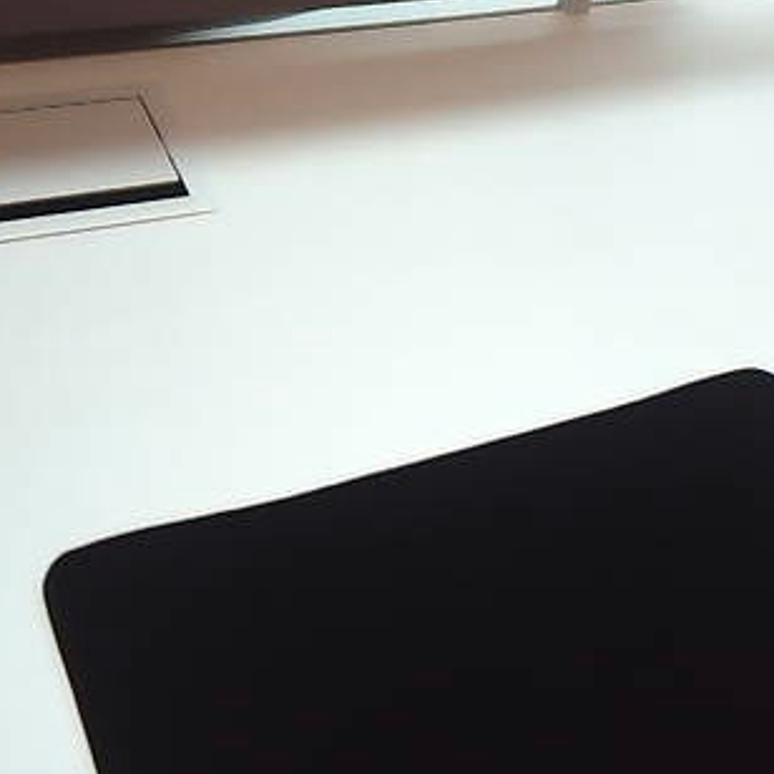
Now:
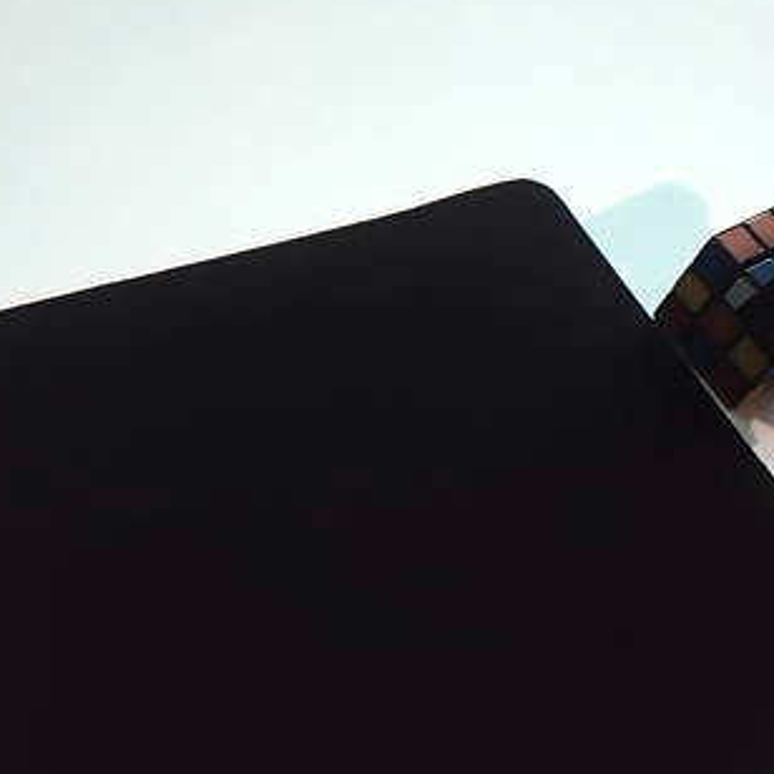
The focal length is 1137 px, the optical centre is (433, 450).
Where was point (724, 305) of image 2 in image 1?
out of view
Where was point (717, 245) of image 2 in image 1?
out of view
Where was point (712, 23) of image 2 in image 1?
out of view
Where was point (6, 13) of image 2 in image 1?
[294, 250]
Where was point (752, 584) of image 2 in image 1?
out of view
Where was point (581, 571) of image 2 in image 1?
out of view
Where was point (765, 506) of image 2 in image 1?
out of view
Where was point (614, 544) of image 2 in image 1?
out of view
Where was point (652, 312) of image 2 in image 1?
out of view
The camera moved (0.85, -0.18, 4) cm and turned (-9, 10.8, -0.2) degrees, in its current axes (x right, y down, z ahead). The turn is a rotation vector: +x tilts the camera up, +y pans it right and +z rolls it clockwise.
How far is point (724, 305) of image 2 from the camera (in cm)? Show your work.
In image 1: out of view, so can't triangulate
Depth ≈ 48.1 cm
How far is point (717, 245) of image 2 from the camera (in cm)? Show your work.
In image 1: out of view, so can't triangulate
Depth ≈ 47.4 cm
